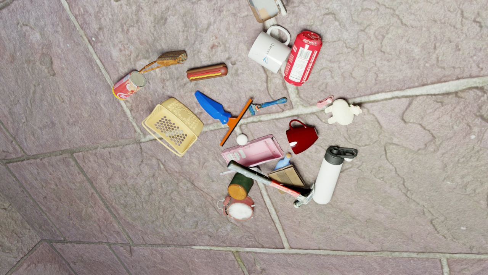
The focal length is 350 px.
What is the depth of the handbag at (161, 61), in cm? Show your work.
Edge pixels: (138, 71), (186, 59)
Real size ~ 15.6 cm
Size in pixels = sqrt((186 - 138)**2 + (71 - 59)**2) = 49 px
Depth = focal length * real size / size in pixels = 350 * 15.6 / 49 = 111.4 cm
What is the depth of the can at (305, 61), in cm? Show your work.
Edge pixels: (312, 31), (291, 84)
Real size ~ 16.1 cm
Size in pixels = sqrt((312 - 291)**2 + (84 - 31)**2) = 57 px
Depth = focal length * real size / size in pixels = 350 * 16.1 / 57 = 98.9 cm
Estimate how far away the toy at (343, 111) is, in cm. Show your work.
Edge pixels: (324, 111), (362, 111)
Real size ~ 11.4 cm
Size in pixels = 362 - 324 = 38 px
Depth = focal length * real size / size in pixels = 350 * 11.4 / 38 = 105.0 cm
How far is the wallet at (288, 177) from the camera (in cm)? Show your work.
Edge pixels: (267, 175), (304, 182)
Real size ~ 13.5 cm
Size in pixels = sqrt((304 - 267)**2 + (182 - 175)**2) = 38 px
Depth = focal length * real size / size in pixels = 350 * 13.5 / 38 = 124.3 cm
